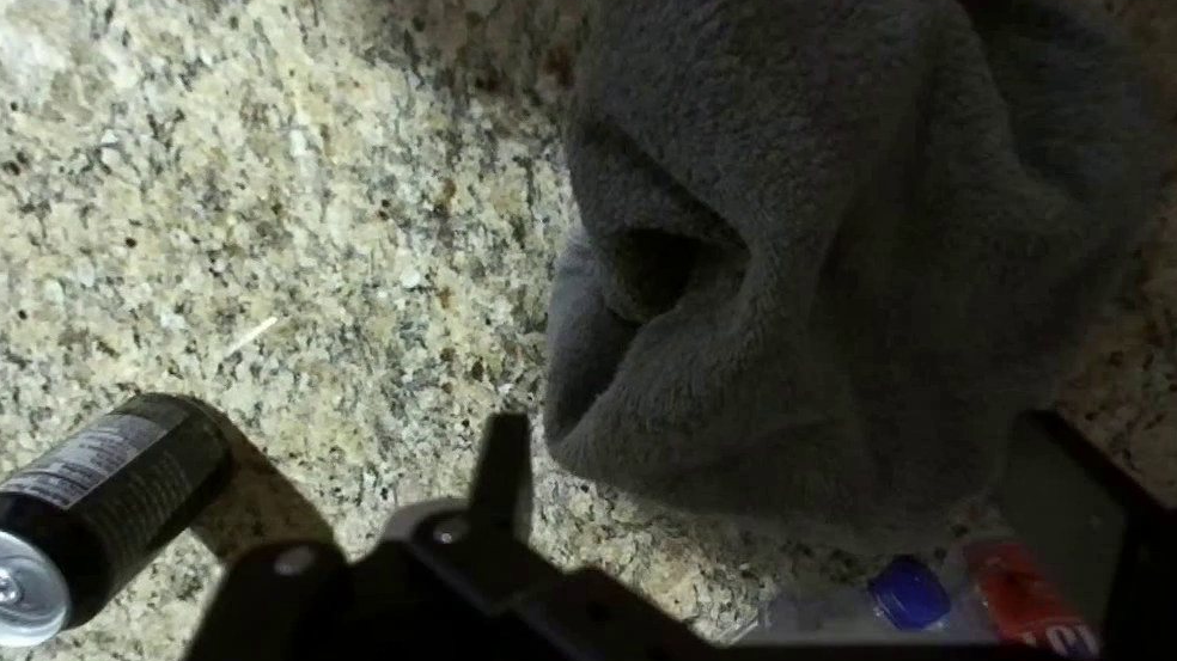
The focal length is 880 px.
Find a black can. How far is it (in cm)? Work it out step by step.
Location: (85, 518)
Endpoints: (40, 456), (130, 581)
Apparent span = √((130 − 40)² + (581 − 456)²) = 154 px
True span ≈ 6.3 cm
Depth = focal length × true span / apparent span = 880 × 6.3 / 154 = 36.0 cm
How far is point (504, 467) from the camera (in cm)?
13.6
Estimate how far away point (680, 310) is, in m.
0.311
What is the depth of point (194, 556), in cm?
47.3
